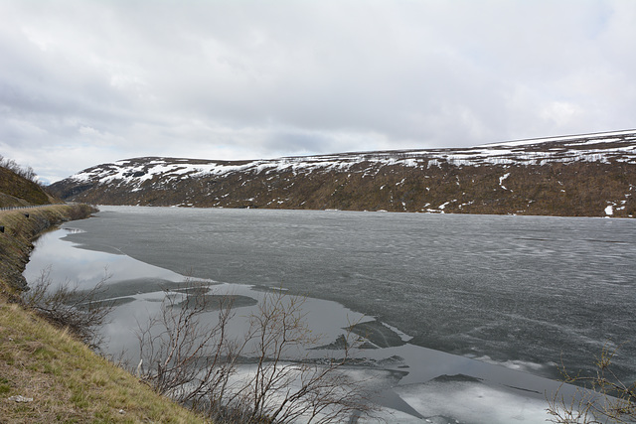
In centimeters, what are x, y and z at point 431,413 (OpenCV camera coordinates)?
(284, 504, 888)

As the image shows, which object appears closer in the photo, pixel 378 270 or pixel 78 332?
pixel 78 332

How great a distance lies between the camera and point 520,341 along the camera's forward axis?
12906 mm

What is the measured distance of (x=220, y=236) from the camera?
43.3m

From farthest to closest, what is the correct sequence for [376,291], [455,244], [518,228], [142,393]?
[518,228]
[455,244]
[376,291]
[142,393]

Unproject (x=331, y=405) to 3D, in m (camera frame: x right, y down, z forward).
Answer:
(0.36, 5.18, 9.51)

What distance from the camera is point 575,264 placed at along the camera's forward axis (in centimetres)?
2645

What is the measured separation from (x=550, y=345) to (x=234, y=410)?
426 inches

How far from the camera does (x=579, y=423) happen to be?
27.4 feet

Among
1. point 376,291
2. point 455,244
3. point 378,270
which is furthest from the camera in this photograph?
point 455,244

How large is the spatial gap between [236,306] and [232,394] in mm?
6939

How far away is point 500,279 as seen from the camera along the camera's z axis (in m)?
21.7

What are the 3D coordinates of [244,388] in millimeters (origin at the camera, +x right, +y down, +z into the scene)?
(-1876, 4543, 9133)

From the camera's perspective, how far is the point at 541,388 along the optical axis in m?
10.0

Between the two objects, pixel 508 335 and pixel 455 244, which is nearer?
pixel 508 335

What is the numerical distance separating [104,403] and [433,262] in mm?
24387

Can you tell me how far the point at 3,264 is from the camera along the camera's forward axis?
19.5m

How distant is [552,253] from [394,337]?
84.7 feet

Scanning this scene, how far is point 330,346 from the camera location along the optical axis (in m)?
12.7

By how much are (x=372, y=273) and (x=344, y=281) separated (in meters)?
2.96

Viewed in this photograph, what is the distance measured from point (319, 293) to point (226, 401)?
9.66 metres

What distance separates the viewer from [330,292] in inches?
749
